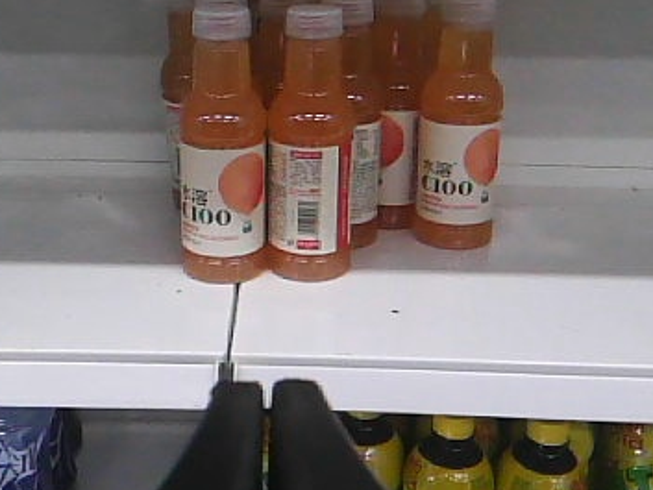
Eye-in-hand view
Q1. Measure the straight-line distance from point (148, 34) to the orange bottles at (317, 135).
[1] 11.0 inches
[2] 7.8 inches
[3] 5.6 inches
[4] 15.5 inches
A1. 1

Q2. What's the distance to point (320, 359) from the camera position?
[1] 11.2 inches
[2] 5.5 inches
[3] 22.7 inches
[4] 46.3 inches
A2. 3

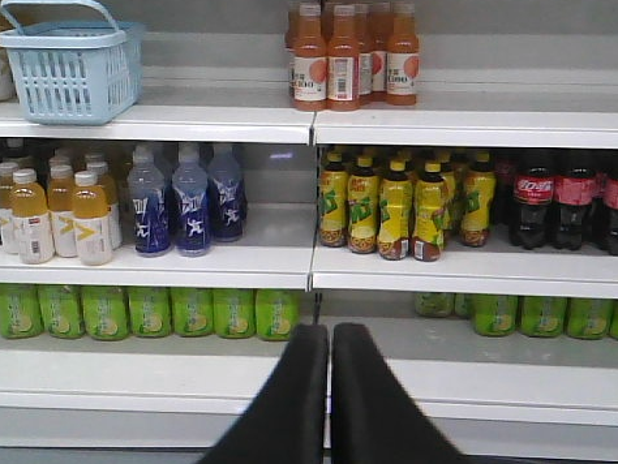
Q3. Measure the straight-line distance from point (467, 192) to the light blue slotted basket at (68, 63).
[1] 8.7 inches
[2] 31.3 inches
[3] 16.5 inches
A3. 2

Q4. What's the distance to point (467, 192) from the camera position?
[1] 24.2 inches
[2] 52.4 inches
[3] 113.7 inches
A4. 2

